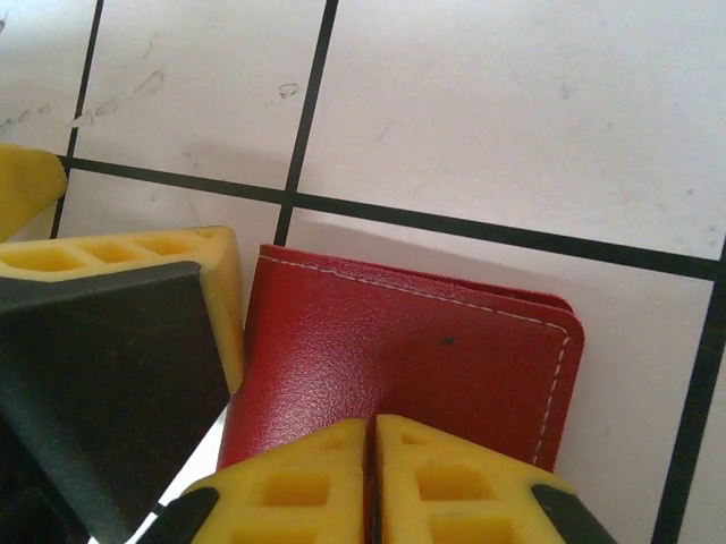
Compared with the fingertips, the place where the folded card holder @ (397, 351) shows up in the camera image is higher.
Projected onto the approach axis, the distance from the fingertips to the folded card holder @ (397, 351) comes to 10 mm.
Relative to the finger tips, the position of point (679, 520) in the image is lower.
